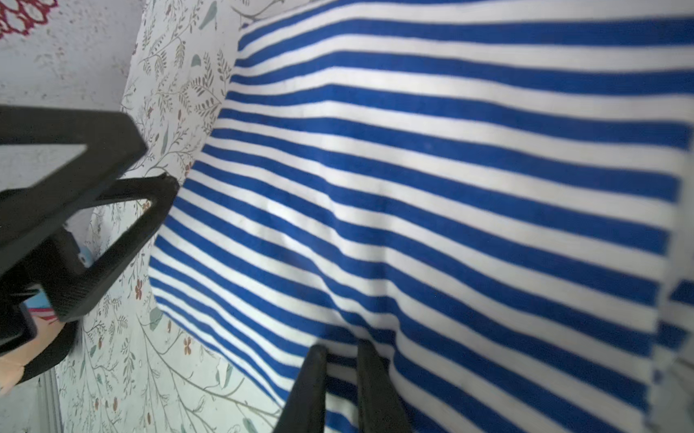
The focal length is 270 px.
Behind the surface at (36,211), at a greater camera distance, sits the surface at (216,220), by 4.3cm.
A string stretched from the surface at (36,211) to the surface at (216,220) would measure 5.2cm.
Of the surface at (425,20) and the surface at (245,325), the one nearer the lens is the surface at (425,20).
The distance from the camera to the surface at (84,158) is 8.1cm.
